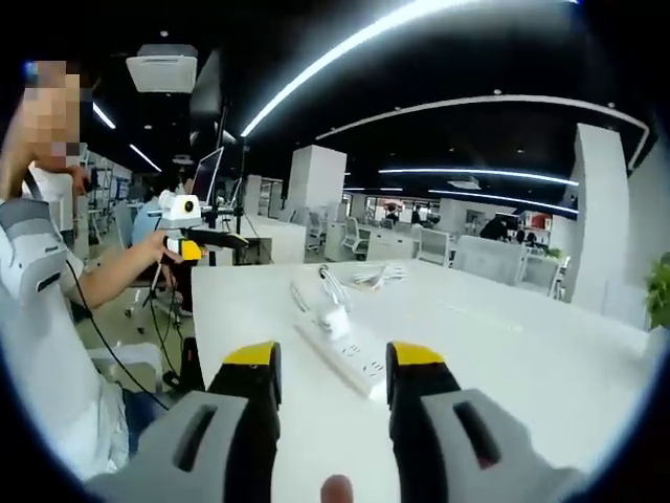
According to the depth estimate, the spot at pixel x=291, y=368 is 0.27 meters from the camera.
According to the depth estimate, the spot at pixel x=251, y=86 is 2.58 meters from the camera.
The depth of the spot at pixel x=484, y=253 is 1.17 meters.
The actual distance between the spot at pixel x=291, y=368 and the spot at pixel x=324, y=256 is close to 4.23 meters.
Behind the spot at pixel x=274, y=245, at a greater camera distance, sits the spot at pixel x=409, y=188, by 2.73 meters.
